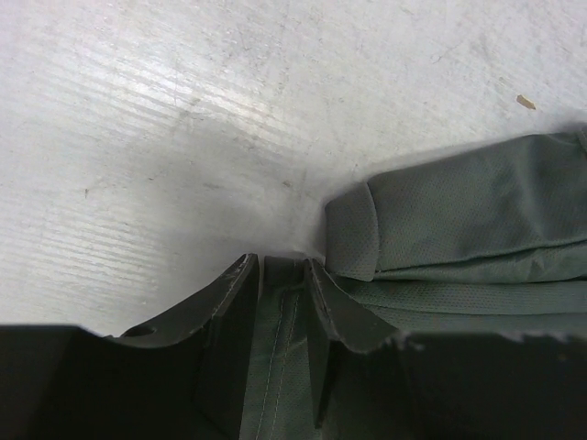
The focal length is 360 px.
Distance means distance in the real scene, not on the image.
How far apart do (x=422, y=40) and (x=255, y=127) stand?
3.18 inches

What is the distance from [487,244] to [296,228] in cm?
7.7

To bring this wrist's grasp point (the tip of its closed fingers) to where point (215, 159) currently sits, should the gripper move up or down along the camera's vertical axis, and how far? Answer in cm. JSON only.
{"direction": "up", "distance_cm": 4.2}

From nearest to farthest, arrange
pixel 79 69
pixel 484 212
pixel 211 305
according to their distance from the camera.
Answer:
pixel 211 305 → pixel 79 69 → pixel 484 212

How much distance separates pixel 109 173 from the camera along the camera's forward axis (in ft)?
0.432

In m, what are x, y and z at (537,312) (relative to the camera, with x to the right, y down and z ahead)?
(0.112, 0.040, 0.162)

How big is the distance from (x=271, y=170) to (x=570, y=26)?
158 mm

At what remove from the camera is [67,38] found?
0.120m

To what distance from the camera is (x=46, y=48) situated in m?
0.119

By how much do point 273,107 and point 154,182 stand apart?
0.054 meters

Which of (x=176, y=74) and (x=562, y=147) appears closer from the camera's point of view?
(x=176, y=74)

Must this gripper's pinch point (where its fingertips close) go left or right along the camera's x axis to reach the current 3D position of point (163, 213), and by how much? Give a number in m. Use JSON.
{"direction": "left", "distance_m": 0.044}

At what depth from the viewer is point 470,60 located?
159 millimetres

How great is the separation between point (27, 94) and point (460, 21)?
171mm

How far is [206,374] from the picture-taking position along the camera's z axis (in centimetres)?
6.7

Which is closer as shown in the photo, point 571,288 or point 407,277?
point 407,277

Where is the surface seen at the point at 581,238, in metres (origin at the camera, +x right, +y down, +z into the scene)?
(0.115, 0.006, 0.141)

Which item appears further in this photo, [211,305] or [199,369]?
[211,305]

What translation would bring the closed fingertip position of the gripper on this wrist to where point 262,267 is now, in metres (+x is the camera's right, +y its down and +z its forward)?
(-0.007, 0.001, 0.005)

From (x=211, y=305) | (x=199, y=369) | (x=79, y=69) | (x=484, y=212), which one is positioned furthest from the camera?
(x=484, y=212)

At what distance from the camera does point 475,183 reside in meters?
0.149

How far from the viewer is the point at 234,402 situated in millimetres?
96

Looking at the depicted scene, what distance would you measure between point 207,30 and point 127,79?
0.034 metres

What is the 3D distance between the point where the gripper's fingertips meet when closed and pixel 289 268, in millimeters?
5

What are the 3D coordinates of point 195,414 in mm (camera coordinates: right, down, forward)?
(-17, 35, 65)

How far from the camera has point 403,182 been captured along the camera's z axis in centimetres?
14.3

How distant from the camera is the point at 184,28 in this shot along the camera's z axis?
128 mm
